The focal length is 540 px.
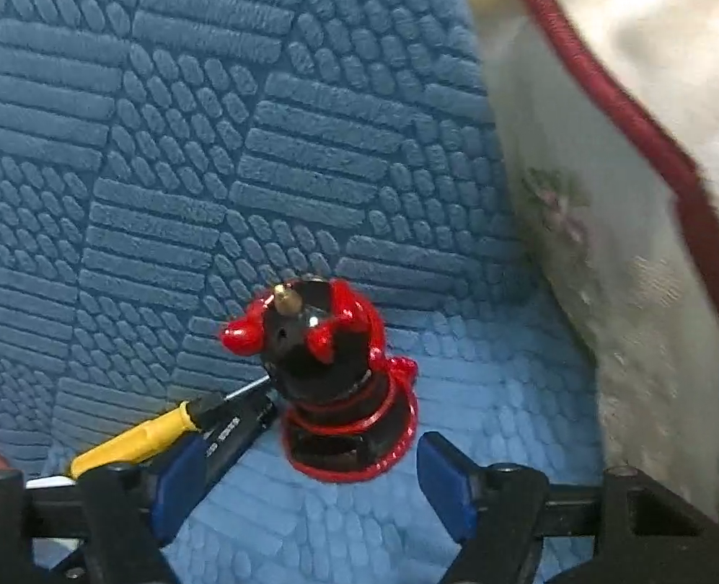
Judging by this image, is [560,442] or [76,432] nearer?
[560,442]

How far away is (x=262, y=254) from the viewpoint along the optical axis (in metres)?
0.255

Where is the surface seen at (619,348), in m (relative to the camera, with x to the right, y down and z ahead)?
(0.098, 0.020, 0.183)

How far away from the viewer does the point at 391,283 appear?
27.0cm

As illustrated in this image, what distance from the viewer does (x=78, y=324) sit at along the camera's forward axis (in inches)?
10.16

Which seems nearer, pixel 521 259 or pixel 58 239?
pixel 58 239

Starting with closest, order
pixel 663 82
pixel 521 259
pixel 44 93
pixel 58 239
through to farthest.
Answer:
pixel 663 82 → pixel 44 93 → pixel 58 239 → pixel 521 259

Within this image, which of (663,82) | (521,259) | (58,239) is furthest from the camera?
(521,259)

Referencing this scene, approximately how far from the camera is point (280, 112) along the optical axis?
216 mm

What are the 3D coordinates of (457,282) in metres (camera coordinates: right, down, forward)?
(0.051, -0.005, 0.273)

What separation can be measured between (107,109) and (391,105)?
0.123 metres

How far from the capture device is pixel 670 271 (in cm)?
13.7

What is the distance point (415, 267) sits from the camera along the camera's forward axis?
266 mm

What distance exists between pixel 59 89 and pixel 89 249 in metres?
0.081

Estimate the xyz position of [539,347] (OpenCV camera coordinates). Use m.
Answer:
(0.091, 0.027, 0.256)

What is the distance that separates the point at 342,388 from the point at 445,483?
12.8cm

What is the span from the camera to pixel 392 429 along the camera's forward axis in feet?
0.806

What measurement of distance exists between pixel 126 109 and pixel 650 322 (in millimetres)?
219

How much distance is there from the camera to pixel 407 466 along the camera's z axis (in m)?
0.237

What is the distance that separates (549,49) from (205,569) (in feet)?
0.889

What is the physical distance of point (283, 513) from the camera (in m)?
0.239

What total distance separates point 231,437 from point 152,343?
0.067 meters

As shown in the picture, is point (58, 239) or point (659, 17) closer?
point (659, 17)
